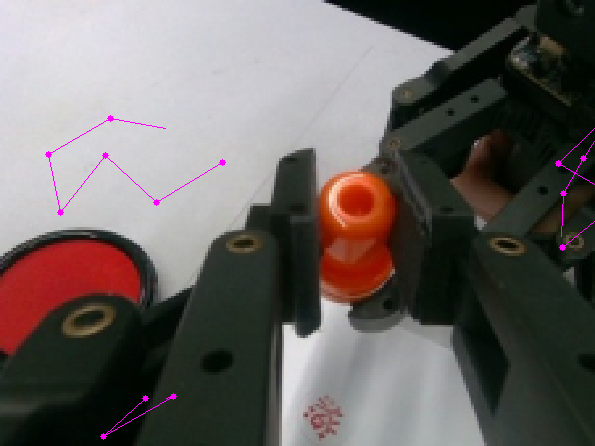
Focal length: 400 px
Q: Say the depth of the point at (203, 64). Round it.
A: ~0.32 m.
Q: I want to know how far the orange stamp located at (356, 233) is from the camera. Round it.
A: ~0.10 m.
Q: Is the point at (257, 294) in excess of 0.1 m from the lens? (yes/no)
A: No.
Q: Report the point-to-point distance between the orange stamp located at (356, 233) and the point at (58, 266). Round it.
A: ~0.14 m.
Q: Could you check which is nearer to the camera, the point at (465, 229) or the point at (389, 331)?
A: The point at (465, 229).
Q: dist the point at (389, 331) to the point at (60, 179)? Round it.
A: ~0.19 m.
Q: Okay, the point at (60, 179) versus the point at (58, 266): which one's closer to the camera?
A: The point at (58, 266).
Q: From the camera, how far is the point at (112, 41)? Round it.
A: ~0.32 m.
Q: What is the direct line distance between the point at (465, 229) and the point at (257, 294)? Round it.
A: ~0.04 m.
